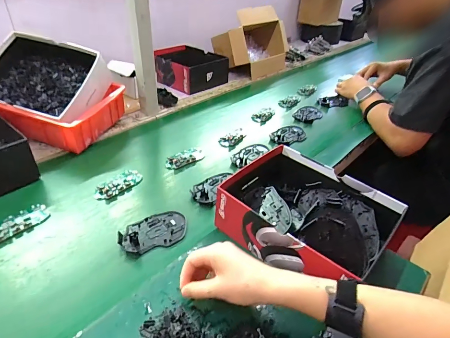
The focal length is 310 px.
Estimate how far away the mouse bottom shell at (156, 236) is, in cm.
52.1
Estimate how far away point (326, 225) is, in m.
0.456
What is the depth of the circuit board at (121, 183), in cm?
61.5
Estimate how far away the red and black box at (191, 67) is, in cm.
105.5
